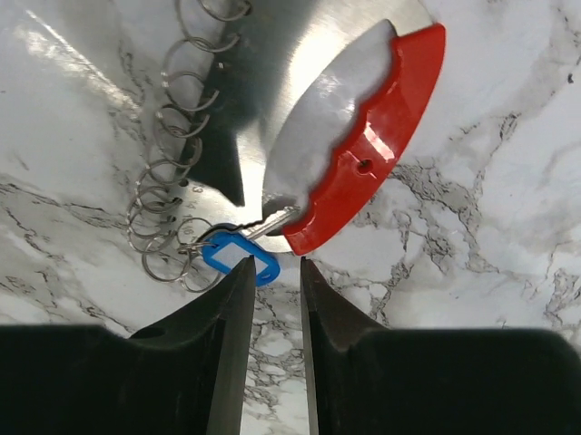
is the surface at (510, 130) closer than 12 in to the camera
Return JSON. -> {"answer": true}
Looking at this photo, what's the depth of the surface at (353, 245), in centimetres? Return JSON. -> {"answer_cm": 19.7}
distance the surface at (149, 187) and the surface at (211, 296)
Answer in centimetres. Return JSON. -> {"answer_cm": 7.2}
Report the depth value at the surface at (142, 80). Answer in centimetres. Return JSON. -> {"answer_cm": 12.3}
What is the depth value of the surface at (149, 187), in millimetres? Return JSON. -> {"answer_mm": 150}
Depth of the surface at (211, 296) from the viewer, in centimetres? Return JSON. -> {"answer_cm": 10.0}
